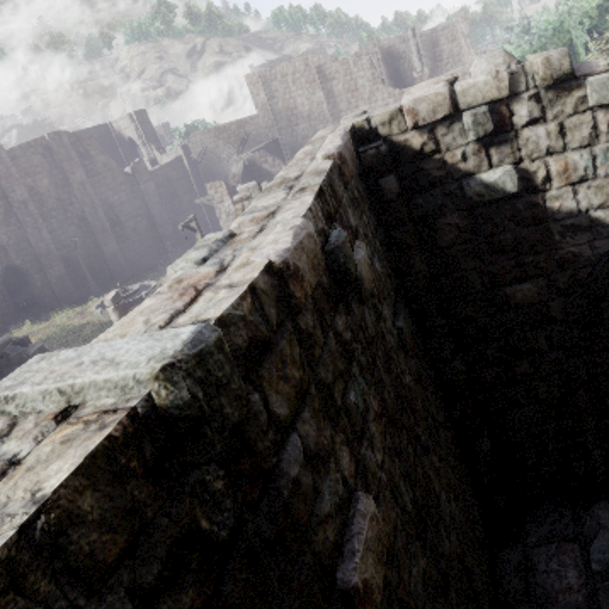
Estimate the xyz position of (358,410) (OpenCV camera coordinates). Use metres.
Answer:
(0.40, 0.72, 3.96)

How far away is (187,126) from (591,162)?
58384 mm

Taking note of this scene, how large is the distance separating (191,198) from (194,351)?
51.2 m

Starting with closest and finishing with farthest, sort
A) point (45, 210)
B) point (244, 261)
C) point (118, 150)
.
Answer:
point (244, 261) → point (45, 210) → point (118, 150)

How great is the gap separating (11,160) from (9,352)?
23.6 meters

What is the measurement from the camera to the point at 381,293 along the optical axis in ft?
18.7

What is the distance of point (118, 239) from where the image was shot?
154 ft

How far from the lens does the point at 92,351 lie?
224cm

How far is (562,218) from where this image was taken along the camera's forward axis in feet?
22.1

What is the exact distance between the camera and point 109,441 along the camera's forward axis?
1699 millimetres

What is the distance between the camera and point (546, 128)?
627 centimetres

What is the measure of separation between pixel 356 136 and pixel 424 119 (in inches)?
35.3

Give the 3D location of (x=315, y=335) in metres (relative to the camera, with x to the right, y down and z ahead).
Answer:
(0.09, 0.17, 3.41)

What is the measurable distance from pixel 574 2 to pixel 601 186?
1738 inches

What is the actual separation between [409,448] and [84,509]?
4.06 metres

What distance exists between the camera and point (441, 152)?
6710 millimetres

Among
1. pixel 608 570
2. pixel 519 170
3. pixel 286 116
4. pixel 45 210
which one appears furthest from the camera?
pixel 286 116

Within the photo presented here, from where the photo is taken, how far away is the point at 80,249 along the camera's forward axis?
4181 cm

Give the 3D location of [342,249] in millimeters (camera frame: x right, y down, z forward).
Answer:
(297, -426, 4047)

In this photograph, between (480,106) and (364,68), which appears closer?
(480,106)

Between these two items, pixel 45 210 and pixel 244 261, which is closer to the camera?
pixel 244 261

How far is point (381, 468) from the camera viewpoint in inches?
167

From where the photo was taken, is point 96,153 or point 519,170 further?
point 96,153
